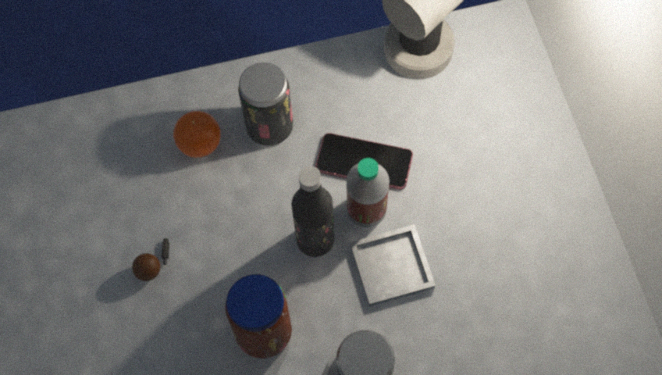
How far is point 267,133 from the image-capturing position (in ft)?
5.12

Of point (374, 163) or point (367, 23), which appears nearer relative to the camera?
point (374, 163)

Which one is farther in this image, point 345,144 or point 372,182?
point 345,144

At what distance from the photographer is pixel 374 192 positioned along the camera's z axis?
1442 millimetres

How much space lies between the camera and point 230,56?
2.41m

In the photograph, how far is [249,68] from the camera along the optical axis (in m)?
1.50

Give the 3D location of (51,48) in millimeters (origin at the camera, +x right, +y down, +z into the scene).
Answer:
(-690, -342, 2427)

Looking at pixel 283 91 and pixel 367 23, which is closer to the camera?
pixel 283 91

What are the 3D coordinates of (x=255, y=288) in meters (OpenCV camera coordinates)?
(-0.103, 0.139, 1.349)

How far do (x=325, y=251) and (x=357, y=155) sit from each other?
174mm

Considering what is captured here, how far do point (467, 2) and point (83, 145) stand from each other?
1.20m

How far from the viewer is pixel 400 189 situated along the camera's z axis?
1566mm

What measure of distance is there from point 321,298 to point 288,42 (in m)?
1.07

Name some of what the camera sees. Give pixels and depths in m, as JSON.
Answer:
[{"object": "jar", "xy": [258, 316], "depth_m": 1.333}, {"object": "phone", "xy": [354, 149], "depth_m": 1.591}]

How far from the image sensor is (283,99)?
150.0 centimetres

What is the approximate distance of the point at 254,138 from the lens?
1.59 m

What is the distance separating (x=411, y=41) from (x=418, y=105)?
0.11 meters

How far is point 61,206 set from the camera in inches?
61.74
